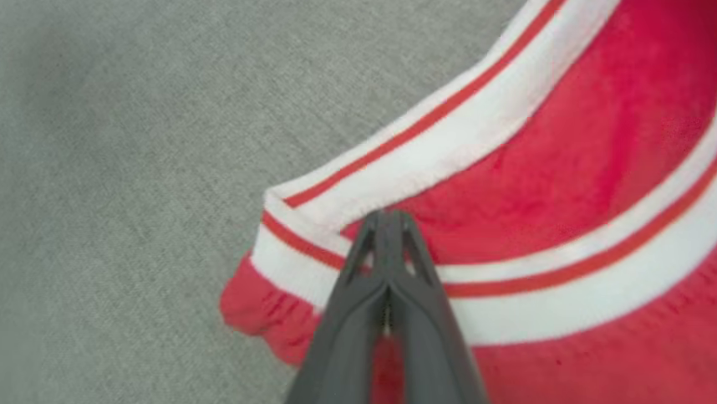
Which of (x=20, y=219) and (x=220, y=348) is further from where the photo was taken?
(x=20, y=219)

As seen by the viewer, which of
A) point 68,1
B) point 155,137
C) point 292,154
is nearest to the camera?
point 292,154

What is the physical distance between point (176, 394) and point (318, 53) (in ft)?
0.429

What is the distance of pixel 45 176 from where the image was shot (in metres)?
0.187

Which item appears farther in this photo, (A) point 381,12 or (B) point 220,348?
(A) point 381,12

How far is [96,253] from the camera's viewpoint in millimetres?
160

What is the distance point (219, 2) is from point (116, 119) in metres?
0.071

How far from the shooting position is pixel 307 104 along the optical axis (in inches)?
6.14

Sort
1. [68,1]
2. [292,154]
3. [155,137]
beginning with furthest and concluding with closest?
[68,1] → [155,137] → [292,154]

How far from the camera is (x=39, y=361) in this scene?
14.9 centimetres

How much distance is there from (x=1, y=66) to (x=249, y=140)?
0.608ft

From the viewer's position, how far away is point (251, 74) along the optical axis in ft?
0.559

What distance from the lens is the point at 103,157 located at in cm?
17.8

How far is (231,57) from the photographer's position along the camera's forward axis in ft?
0.583

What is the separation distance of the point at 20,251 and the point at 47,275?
0.022 meters

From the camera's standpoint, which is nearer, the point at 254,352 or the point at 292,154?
the point at 254,352

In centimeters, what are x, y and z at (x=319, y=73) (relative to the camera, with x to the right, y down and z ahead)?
(-1.5, -5.0, 16.1)

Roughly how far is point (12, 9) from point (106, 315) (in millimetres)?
229

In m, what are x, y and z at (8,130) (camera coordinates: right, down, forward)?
(-0.173, -0.036, 0.209)

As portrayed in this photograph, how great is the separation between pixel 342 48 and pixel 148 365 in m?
0.132

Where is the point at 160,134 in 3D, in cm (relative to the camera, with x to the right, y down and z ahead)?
(-8.0, -2.8, 17.2)

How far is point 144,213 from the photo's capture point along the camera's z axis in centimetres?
15.9

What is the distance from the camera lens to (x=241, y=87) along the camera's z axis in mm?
169
